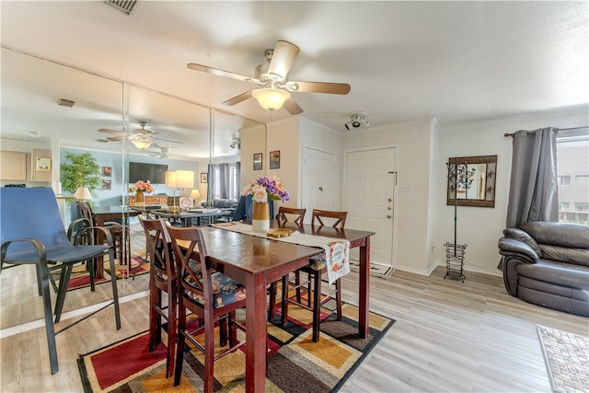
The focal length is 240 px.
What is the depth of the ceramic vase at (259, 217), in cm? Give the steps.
Endpoints: (260, 202), (260, 232)
Physical span ~ 26.3 cm
Span in pixels = 232 - 202 = 30 px
Distance = focal length * physical span / span in pixels = 240 * 26.3 / 30 = 210.4 cm
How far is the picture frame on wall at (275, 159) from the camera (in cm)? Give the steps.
Endpoints: (274, 150), (274, 169)
Physical span ~ 30.7 cm
Span in pixels = 169 - 150 = 19 px
Distance = focal length * physical span / span in pixels = 240 * 30.7 / 19 = 387.8 cm
